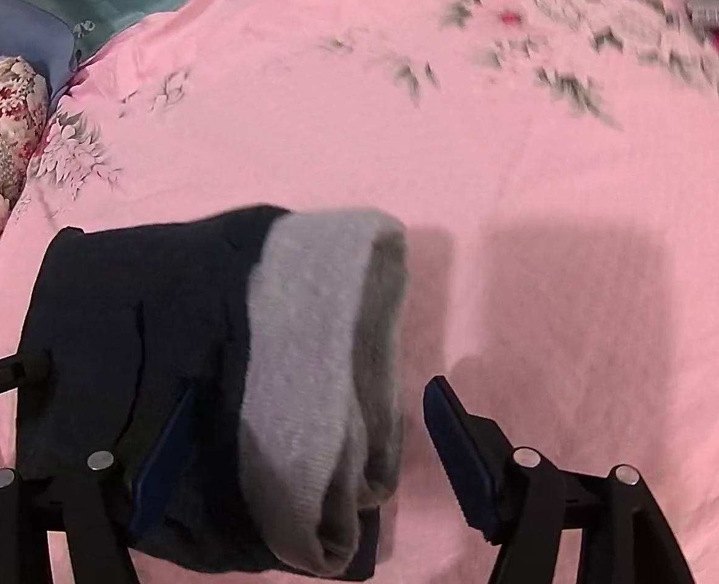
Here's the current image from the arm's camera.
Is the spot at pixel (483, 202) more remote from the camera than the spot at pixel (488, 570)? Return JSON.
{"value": true}
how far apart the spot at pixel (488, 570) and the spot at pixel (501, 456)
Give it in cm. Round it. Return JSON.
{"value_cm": 7}
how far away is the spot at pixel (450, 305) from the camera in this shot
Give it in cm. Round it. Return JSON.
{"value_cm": 16}
